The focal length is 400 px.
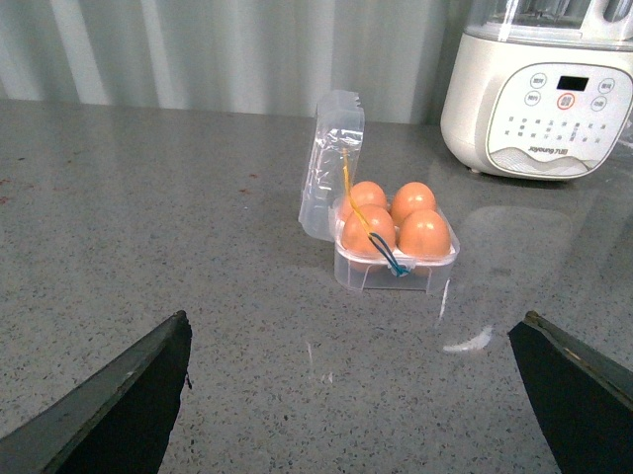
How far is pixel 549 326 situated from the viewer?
0.092m

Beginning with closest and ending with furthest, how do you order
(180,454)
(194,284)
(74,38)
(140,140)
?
1. (180,454)
2. (194,284)
3. (140,140)
4. (74,38)

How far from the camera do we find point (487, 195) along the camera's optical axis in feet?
1.614

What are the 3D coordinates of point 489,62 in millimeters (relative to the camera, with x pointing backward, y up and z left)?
(-468, 216, -207)

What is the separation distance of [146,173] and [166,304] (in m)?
0.265

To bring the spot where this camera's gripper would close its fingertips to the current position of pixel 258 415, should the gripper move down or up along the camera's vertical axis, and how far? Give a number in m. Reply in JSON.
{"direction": "down", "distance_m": 0.077}

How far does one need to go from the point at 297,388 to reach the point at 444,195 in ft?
1.095

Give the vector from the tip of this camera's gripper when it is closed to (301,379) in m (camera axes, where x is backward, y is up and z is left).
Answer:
(-0.144, -0.064, 0.018)

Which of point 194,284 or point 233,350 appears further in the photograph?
point 194,284

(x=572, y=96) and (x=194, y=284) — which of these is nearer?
(x=194, y=284)

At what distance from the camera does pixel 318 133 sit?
0.865 ft

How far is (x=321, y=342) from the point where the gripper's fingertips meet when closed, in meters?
0.178

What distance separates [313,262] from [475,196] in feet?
0.830

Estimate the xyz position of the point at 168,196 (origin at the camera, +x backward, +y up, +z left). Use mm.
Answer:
(-449, 54, 168)

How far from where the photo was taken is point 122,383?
0.236 ft

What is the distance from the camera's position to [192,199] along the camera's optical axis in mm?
442

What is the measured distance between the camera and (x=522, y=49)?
44.0 centimetres

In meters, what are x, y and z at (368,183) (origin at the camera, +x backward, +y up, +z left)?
(-0.349, 0.053, -0.046)

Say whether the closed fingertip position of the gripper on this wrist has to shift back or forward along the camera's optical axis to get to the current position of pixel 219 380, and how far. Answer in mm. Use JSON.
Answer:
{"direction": "forward", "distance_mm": 141}

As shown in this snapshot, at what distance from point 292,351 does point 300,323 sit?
0.087 ft

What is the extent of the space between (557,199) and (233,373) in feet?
1.475

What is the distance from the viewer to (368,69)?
2.329 feet

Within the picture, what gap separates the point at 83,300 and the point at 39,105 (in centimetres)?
65.1

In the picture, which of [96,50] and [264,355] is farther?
[96,50]

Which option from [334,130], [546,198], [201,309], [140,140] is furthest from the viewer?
[140,140]

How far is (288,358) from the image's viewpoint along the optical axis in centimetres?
25.9

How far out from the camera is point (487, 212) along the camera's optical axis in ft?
1.481
